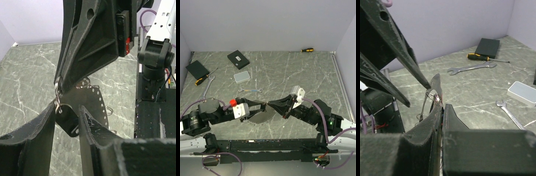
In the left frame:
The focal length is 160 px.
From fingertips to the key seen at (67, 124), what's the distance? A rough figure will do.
About 4 centimetres.
